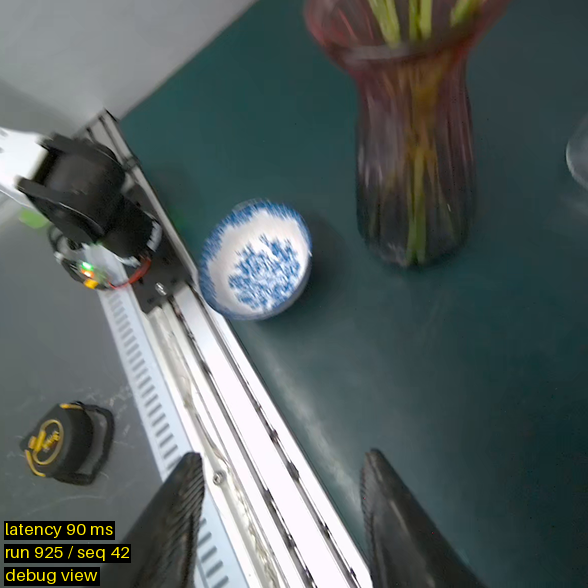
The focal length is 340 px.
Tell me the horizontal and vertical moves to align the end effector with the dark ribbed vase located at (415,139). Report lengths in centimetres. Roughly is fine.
right by 10, then up by 6
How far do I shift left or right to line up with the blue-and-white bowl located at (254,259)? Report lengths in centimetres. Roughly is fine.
left by 2
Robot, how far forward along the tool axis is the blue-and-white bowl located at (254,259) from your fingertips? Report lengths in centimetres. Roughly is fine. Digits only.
28
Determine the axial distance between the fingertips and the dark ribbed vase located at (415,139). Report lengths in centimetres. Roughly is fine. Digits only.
20
